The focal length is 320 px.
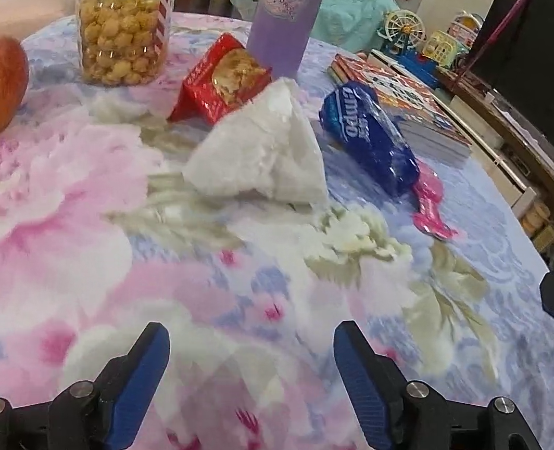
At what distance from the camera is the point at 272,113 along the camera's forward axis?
16.0 cm

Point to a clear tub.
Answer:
[123,7]

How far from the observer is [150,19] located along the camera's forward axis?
8.58 inches

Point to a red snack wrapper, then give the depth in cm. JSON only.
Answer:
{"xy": [219, 82], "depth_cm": 22.1}

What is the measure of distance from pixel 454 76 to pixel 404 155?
143.6 cm

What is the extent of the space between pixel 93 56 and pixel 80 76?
3.6cm

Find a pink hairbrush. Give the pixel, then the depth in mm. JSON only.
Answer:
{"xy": [430, 205], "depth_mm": 250}

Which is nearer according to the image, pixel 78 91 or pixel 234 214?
pixel 234 214

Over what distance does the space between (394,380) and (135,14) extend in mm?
297

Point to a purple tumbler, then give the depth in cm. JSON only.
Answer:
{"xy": [290, 2], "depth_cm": 24.8}

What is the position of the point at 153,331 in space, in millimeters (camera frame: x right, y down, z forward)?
(-43, 37, 102)

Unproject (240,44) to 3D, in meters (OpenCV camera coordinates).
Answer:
(-0.025, -0.139, 0.218)

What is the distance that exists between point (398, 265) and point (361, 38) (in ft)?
5.92

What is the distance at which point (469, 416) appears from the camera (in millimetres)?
65

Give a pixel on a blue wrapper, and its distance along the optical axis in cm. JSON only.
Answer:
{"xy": [368, 142], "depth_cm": 24.0}

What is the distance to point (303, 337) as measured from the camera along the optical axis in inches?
5.60

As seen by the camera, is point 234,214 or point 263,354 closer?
point 263,354

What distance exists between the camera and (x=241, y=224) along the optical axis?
175 millimetres

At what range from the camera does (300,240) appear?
179mm

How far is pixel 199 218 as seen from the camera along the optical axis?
0.558ft

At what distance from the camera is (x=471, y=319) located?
0.18 m

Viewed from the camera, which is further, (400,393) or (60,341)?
(60,341)

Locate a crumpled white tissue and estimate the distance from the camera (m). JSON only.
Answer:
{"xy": [264, 153], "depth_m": 0.167}
